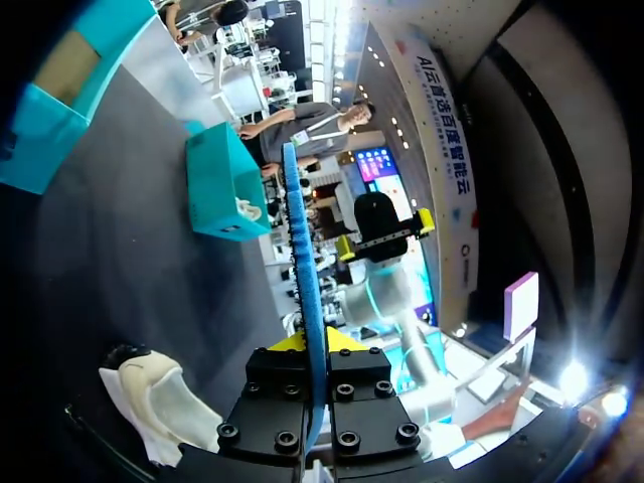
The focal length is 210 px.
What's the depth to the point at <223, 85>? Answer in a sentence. The range from the camera to the point at <223, 85> is 962 mm.
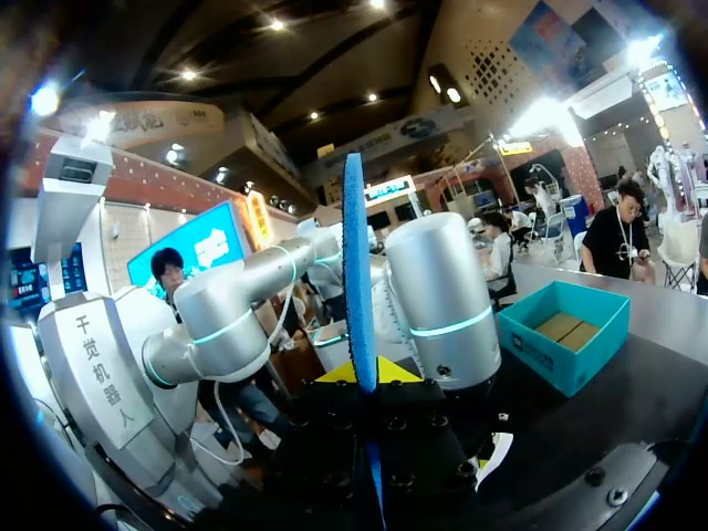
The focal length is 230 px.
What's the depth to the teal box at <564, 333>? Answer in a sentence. The range from the camera to the teal box at <564, 333> is 556 mm.
